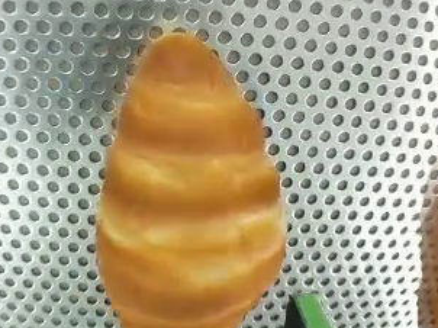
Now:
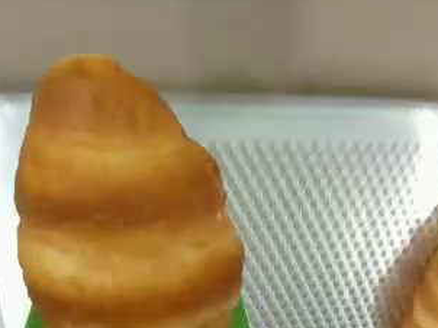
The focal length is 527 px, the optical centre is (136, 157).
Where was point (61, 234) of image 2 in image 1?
moved
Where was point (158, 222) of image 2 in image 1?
moved
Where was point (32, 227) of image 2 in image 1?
moved
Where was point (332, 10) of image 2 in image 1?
out of view
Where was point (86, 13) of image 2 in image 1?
out of view
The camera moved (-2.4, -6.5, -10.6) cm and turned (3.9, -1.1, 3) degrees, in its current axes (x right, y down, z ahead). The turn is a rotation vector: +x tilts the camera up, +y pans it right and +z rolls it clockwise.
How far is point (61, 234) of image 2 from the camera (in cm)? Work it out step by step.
Match in image 1: it moved, so can't triangulate
Depth ≈ 9.9 cm
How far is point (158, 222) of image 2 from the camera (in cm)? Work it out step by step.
Match in image 1: it moved, so can't triangulate
Depth ≈ 9.9 cm
